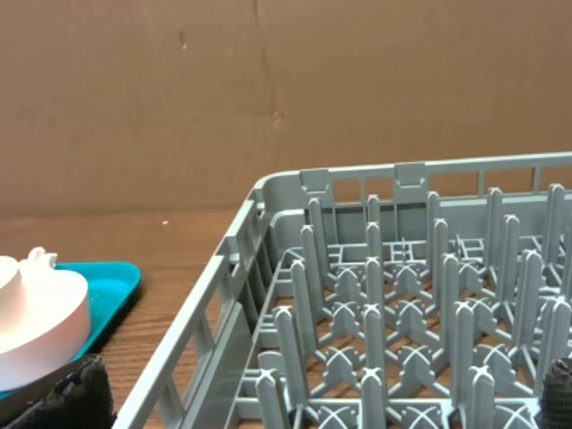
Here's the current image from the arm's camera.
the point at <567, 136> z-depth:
530mm
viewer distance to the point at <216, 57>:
579mm
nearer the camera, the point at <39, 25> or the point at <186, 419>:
The point at <186, 419>
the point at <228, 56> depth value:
575mm
